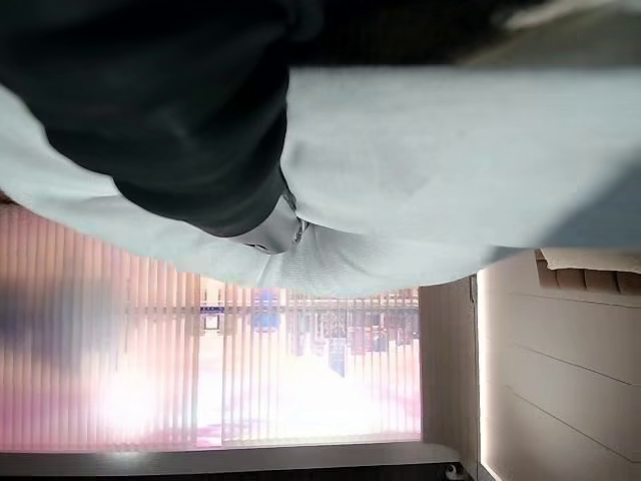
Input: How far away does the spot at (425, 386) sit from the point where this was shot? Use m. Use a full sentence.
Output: The spot at (425, 386) is at a depth of 1.82m.
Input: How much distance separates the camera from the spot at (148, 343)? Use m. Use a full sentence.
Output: Seen from the camera, the spot at (148, 343) lies at a depth of 1.70m.
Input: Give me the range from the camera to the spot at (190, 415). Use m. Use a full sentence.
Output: From where the picture was taken, the spot at (190, 415) is about 1.72m away.
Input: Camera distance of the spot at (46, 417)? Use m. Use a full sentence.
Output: From where the picture was taken, the spot at (46, 417) is about 1.66m away.
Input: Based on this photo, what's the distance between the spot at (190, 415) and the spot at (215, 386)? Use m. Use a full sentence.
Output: The estimated distance from the spot at (215, 386) to the spot at (190, 415) is 0.20m.
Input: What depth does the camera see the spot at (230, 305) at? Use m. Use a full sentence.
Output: The spot at (230, 305) appears at a camera distance of 1.74m.
